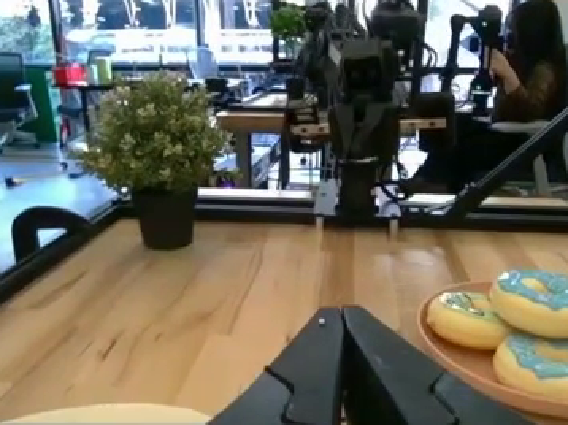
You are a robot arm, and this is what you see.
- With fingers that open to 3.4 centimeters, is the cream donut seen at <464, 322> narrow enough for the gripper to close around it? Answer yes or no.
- no
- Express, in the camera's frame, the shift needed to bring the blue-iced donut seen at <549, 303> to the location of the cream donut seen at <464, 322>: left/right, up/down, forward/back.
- 5.3 centimeters to the left, 1.9 centimeters down and 3.4 centimeters forward
